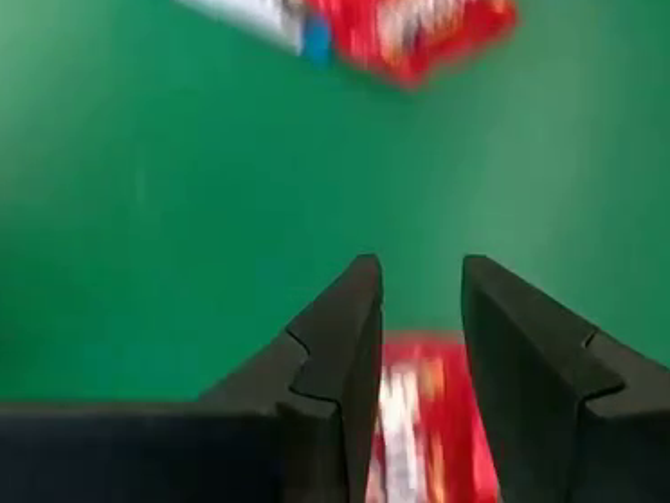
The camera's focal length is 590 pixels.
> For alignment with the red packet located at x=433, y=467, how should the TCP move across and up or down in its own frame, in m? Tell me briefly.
Shift 0.009 m to the right and 0.097 m down.
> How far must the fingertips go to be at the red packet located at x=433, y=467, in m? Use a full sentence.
From the end effector fingertips to the red packet located at x=433, y=467 it is 0.110 m.
